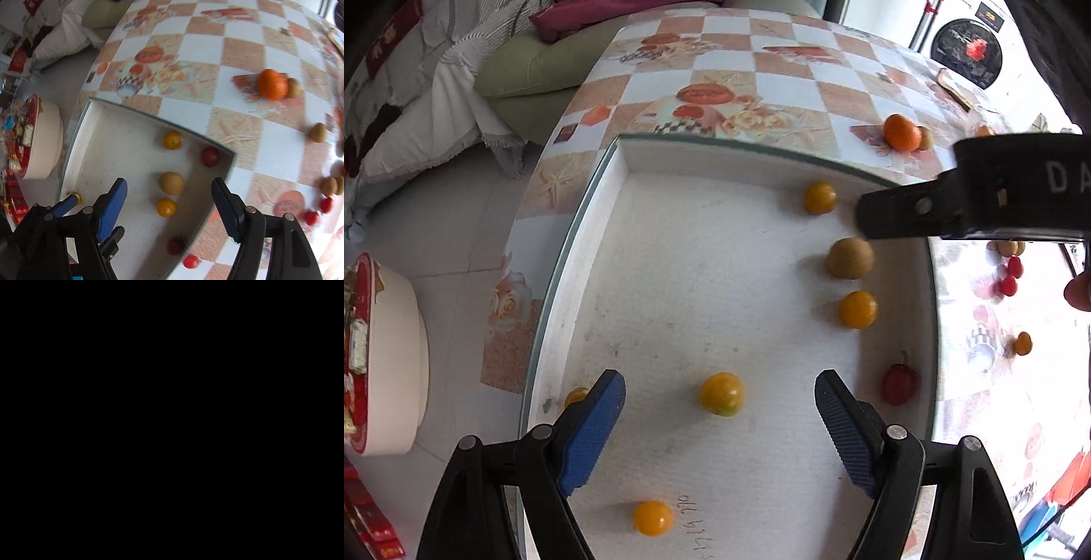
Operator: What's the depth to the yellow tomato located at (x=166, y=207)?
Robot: 14 cm
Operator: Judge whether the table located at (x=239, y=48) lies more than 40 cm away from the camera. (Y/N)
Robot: N
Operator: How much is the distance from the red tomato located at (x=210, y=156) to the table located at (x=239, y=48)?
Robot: 16 cm
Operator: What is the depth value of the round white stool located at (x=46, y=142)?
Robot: 82 cm
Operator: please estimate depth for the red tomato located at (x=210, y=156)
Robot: 14 cm
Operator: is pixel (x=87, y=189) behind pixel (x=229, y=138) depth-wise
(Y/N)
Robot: Y
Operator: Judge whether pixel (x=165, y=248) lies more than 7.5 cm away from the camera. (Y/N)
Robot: Y
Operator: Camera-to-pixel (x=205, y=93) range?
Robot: 17 cm
